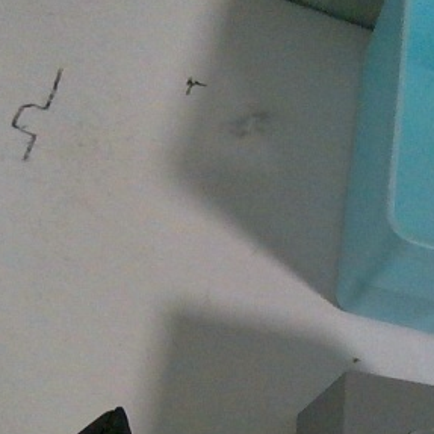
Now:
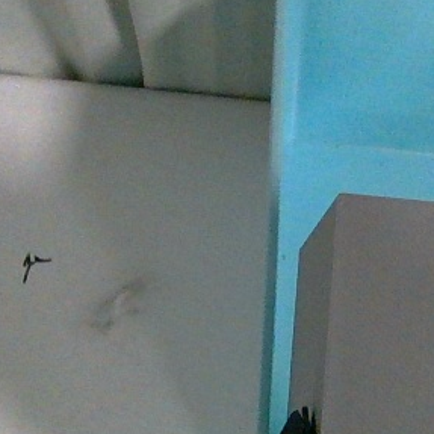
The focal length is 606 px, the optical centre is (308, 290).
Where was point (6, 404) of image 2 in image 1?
[171, 164]
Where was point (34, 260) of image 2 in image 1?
[194, 83]
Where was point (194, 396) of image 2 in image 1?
[297, 191]
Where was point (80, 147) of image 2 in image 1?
[231, 21]
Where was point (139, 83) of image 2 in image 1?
out of view
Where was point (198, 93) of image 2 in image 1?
[315, 8]
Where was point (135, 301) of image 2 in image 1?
[262, 125]
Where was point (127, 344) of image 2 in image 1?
[255, 148]
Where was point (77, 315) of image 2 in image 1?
[223, 123]
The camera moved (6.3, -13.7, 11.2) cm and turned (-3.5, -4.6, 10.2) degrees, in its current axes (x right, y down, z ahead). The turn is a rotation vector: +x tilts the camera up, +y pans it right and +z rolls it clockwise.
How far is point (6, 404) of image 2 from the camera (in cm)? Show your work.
Match in image 1: (171, 164)
Lens distortion: small
With the camera's turn undone = (171, 164) rotated by (3.5, 4.6, -10.2) degrees = (196, 149)
Disparity in y = 149 - 404 = -255 px
Pixels from centre = 149 - 290 = -141 px
Depth = (focal length × move down - pixels from centre × move ahead) / disparity = (606 × (-13.7) - (-141) × 11.2) / (-255) = (-8302.2 - (-1579.2)) / (-255) = -6723 / (-255) = 26.4 cm
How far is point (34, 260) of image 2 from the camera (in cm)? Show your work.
Match in image 1: (194, 83)
Lens distortion: small
With the camera's turn undone = (194, 83) rotated by (3.5, 4.6, -10.2) degrees = (203, 64)
Disparity in y = 64 - 260 = -196 px
Pixels from centre = 64 - 290 = -226 px
Depth = (focal length × move down - pixels from centre × move ahead) / disparity = (606 × (-13.7) - (-226) × 11.2) / (-196) = (-8302.2 - (-2531.2)) / (-196) = -5771 / (-196) = 29.4 cm
